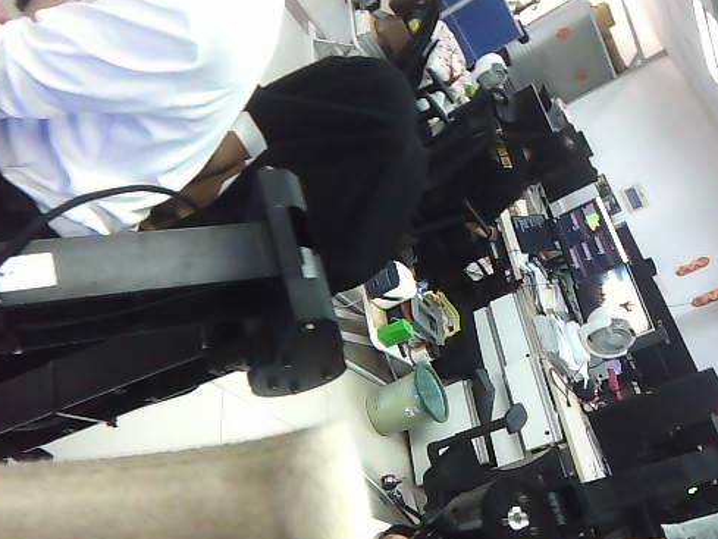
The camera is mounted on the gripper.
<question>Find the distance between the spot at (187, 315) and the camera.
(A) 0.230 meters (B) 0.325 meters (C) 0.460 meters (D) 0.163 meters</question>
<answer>(B) 0.325 meters</answer>
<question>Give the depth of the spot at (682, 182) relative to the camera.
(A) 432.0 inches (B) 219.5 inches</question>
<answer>(B) 219.5 inches</answer>
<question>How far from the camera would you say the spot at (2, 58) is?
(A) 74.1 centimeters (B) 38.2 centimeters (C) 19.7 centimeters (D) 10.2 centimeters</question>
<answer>(A) 74.1 centimeters</answer>
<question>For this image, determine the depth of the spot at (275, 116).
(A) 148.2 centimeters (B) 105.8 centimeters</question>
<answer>(B) 105.8 centimeters</answer>
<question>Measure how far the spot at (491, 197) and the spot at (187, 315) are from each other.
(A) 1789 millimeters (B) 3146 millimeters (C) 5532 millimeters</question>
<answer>(B) 3146 millimeters</answer>
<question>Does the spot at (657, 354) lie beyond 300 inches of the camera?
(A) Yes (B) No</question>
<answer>(B) No</answer>
